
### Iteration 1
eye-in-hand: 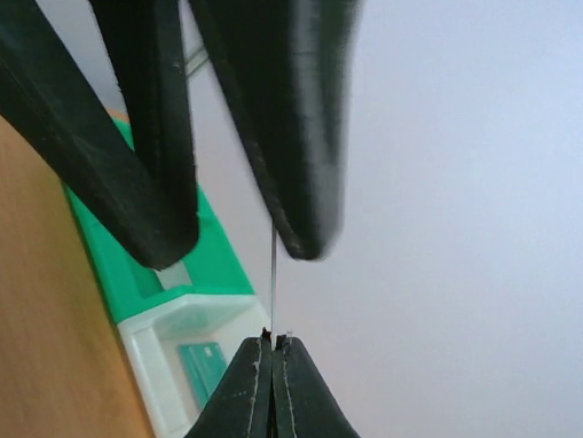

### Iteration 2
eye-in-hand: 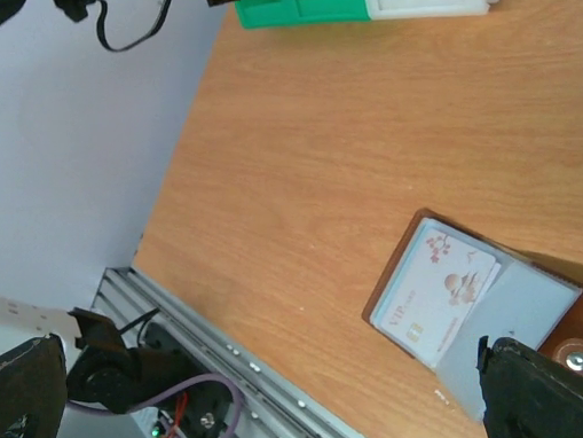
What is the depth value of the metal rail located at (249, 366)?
47.0 cm
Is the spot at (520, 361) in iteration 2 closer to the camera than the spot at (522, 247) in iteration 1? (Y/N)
Y
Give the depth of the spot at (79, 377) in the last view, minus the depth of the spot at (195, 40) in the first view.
-36.0 cm
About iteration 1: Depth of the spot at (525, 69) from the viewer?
59.8 cm
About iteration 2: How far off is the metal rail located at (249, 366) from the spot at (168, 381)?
9.8 cm
